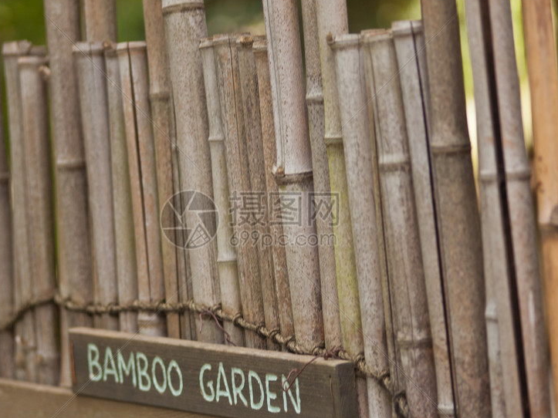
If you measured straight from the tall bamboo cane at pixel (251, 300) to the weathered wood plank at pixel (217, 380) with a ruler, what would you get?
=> 0.10 m
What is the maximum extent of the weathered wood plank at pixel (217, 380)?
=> 0.33 m
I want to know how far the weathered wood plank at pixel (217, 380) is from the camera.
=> 1.73 m
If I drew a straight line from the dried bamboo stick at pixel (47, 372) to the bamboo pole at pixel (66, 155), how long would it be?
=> 0.29 m
